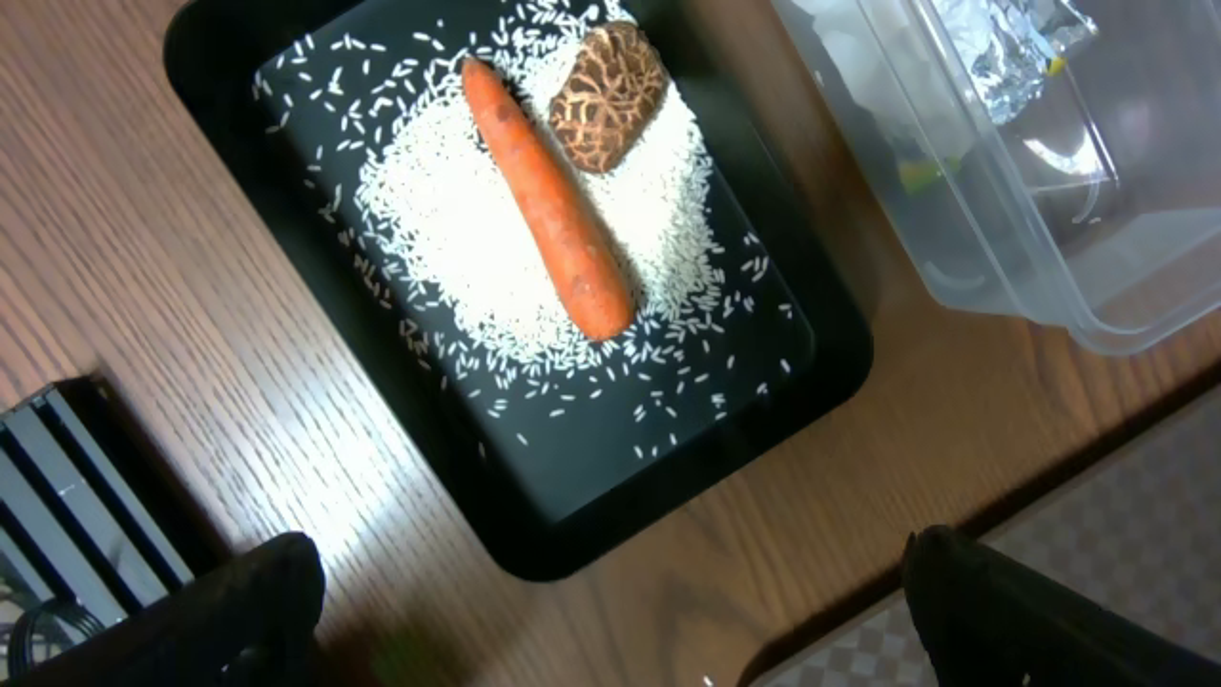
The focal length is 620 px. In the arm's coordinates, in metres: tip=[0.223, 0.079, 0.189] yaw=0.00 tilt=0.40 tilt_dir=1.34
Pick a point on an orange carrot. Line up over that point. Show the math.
Orange carrot: at (550, 201)
Where the gripper would land: (571, 388)
Offset right in the image ≈ -0.010 m
Offset up in the image ≈ 0.083 m
Image right, in the arm's axes = (cos(yaw), sin(yaw)) = (cos(0.00), sin(0.00)) = (1.000, 0.000)
Image up, in the arm's axes = (-sin(yaw), cos(yaw)) = (0.000, 1.000)
Move = offset right · image right + offset up · image up = -0.010 · (1.000, 0.000) + 0.083 · (0.000, 1.000) = (-0.010, 0.083) m
Goal = tip + move = (0.223, 0.079) + (-0.010, 0.083) = (0.213, 0.162) m
Length of the move = √((-0.010)² + 0.083²) = 0.084 m
Already lined up (within 0.02 m)? 0.084 ≥ 0.02, so no
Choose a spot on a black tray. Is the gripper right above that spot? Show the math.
Black tray: at (571, 506)
Where the gripper would land: (571, 388)
Offset right in the image ≈ 0.000 m
Offset up in the image ≈ -0.058 m
Image right, in the arm's axes = (cos(yaw), sin(yaw)) = (cos(0.00), sin(0.00)) = (1.000, 0.000)
Image up, in the arm's axes = (-sin(yaw), cos(yaw)) = (0.000, 1.000)
Move = offset right · image right + offset up · image up = 0.000 · (1.000, 0.000) + (-0.058) · (0.000, 1.000) = (0.000, -0.058) m
Goal = tip + move = (0.223, 0.079) + (0.000, -0.058) = (0.223, 0.021) m
Length of the move = √(0.000² + (-0.058)²) = 0.058 m
Lined up (within 0.02 m)? 0.058 ≥ 0.02, so no
